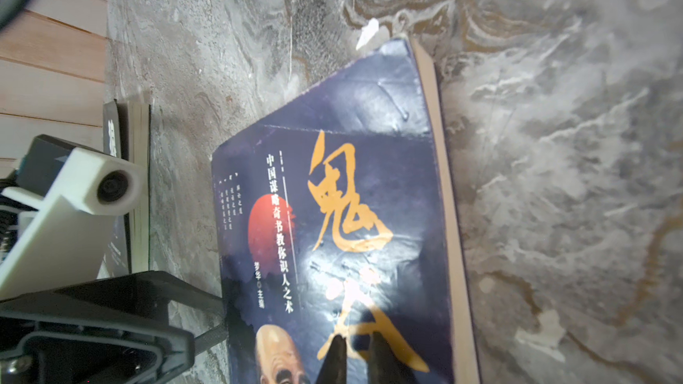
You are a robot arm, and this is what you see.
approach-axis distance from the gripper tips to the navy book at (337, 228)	2.0 centimetres
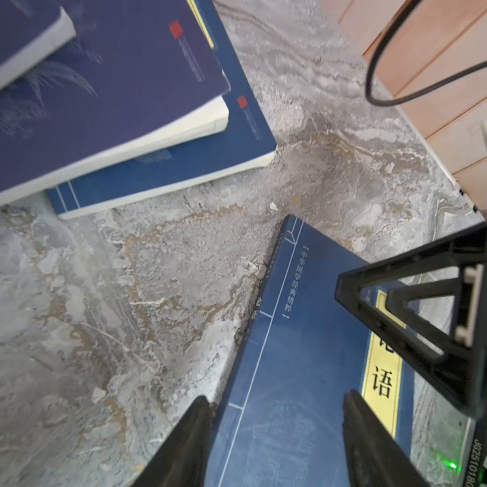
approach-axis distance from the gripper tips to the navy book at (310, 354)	6.4 centimetres
